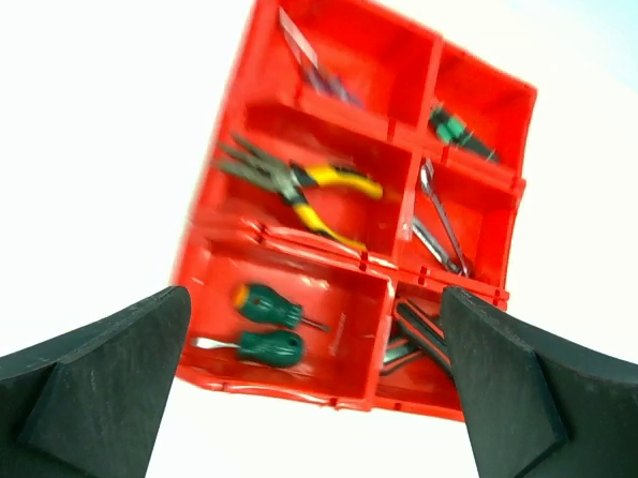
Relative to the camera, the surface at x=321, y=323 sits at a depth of 41.1 centimeters.
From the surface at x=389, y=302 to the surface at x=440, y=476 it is 24.0 centimeters.
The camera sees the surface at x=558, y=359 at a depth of 7.8 centimeters.
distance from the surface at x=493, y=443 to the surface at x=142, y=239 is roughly 33.6 centimeters
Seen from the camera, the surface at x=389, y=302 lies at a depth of 35.5 centimeters.
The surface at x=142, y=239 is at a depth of 36.8 centimeters.
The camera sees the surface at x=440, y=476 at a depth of 44.9 centimeters.
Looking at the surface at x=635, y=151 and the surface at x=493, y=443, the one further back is the surface at x=635, y=151.
